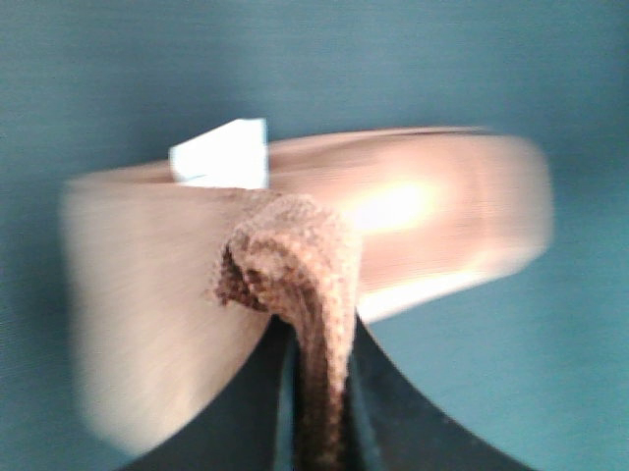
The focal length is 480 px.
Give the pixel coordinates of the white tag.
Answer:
[224, 153]

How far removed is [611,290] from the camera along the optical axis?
1.065ft

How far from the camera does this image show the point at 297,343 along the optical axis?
9.7cm

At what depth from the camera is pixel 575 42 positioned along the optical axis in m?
0.318

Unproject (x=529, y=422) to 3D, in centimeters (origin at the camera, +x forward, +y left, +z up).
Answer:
(29.1, -12.8, -12.4)

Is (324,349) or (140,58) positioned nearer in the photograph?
(324,349)

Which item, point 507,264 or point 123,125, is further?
point 507,264

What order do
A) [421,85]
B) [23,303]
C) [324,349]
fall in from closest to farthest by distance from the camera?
[324,349], [23,303], [421,85]

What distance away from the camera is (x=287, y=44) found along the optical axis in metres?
0.238

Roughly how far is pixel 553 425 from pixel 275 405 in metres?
0.288

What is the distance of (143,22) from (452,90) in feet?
0.546

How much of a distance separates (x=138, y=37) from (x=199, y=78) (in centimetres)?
3.0

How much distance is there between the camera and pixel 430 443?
0.213 ft

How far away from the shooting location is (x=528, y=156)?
299 mm

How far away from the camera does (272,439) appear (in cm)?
6.6

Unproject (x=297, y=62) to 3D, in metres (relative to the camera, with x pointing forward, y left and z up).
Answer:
(0.240, 0.008, 0.075)

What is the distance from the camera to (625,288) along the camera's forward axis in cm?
33.0
